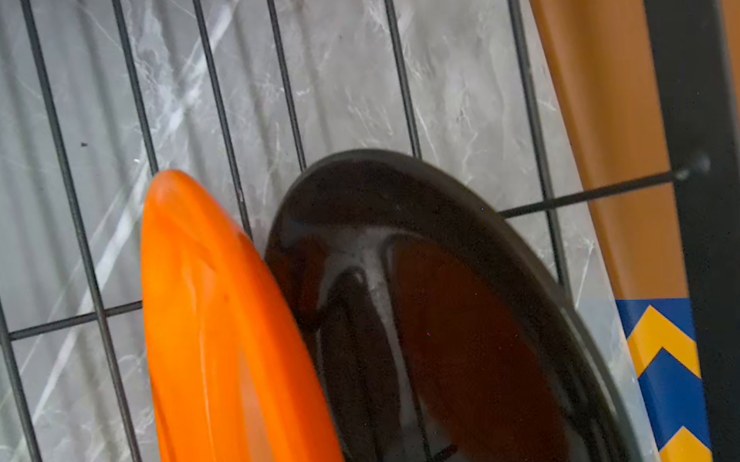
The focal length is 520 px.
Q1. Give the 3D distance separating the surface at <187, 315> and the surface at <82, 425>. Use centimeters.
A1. Approximately 7.0 cm.

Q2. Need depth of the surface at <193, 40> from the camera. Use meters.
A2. Approximately 0.215 m.

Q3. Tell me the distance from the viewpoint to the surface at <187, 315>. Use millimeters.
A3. Approximately 149 mm.

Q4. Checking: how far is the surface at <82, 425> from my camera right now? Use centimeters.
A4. Approximately 17.7 cm.

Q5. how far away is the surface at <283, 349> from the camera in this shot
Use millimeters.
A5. Approximately 72 mm.

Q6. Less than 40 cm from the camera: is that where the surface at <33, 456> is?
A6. Yes.

